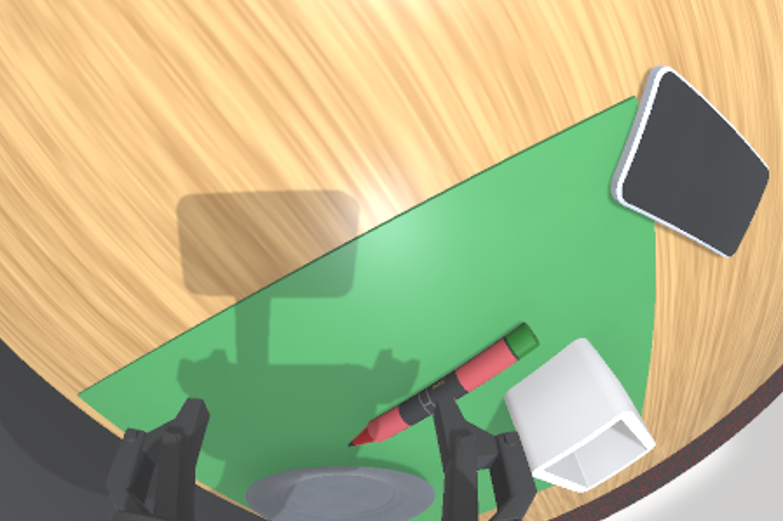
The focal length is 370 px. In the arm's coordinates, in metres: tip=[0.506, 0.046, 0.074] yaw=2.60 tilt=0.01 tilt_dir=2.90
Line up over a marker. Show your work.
Marker: at (450, 385)
Where the gripper would land: (323, 291)
Offset right in the image: about 0.070 m
Offset up in the image: about -0.060 m
Image right, in the arm's axes = (cos(yaw), sin(yaw)) = (cos(2.60), sin(2.60)) = (-0.857, 0.516)
Image up, in the arm's axes = (-sin(yaw), cos(yaw)) = (-0.516, -0.857)
Move = offset right * image right + offset up * image up = 0.070 * (-0.857, 0.516) + (-0.060) * (-0.516, -0.857) = (-0.029, 0.088) m
Target = tip + move = (0.506, 0.046) + (-0.029, 0.088) = (0.477, 0.134) m
Length of the move = sqrt((-0.029)^2 + 0.088^2) = 0.093 m
Lined up before the move (within 0.02 m)? 0.093 >= 0.02, so no
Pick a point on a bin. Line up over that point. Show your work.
Bin: at (576, 415)
Where the gripper would land: (323, 291)
Offset right in the image: about 0.142 m
Offset up in the image: about -0.061 m
Image right, in the arm's axes = (cos(yaw), sin(yaw)) = (cos(2.60), sin(2.60)) = (-0.857, 0.516)
Image up, in the arm's axes = (-sin(yaw), cos(yaw)) = (-0.516, -0.857)
Move = offset right * image right + offset up * image up = 0.142 * (-0.857, 0.516) + (-0.061) * (-0.516, -0.857) = (-0.090, 0.126) m
Target = tip + move = (0.506, 0.046) + (-0.090, 0.126) = (0.416, 0.172) m
Length of the move = sqrt((-0.090)^2 + 0.126^2) = 0.155 m
Lined up before the move (within 0.02 m)? 0.155 >= 0.02, so no
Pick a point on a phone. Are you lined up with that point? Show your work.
Phone: at (689, 166)
Where the gripper would land: (323, 291)
Offset right in the image: about 0.193 m
Offset up in the image: about 0.077 m
Image right, in the arm's axes = (cos(yaw), sin(yaw)) = (cos(2.60), sin(2.60)) = (-0.857, 0.516)
Image up, in the arm's axes = (-sin(yaw), cos(yaw)) = (-0.516, -0.857)
Move = offset right * image right + offset up * image up = 0.193 * (-0.857, 0.516) + 0.077 * (-0.516, -0.857) = (-0.205, 0.034) m
Target = tip + move = (0.506, 0.046) + (-0.205, 0.034) = (0.301, 0.080) m
Length of the move = sqrt((-0.205)^2 + 0.034^2) = 0.208 m
Lined up (within 0.02 m)? 0.208 >= 0.02, so no
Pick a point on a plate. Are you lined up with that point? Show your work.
Plate: at (340, 499)
Where the gripper would land: (323, 291)
Offset right in the image: about 0.003 m
Offset up in the image: about -0.238 m
Image right, in the arm's axes = (cos(yaw), sin(yaw)) = (cos(2.60), sin(2.60)) = (-0.857, 0.516)
Image up, in the arm's axes = (-sin(yaw), cos(yaw)) = (-0.516, -0.857)
Move = offset right * image right + offset up * image up = 0.003 * (-0.857, 0.516) + (-0.238) * (-0.516, -0.857) = (0.120, 0.206) m
Target = tip + move = (0.506, 0.046) + (0.120, 0.206) = (0.626, 0.252) m
Length of the move = sqrt(0.120^2 + 0.206^2) = 0.238 m
Lined up (within 0.02 m)? 0.238 >= 0.02, so no
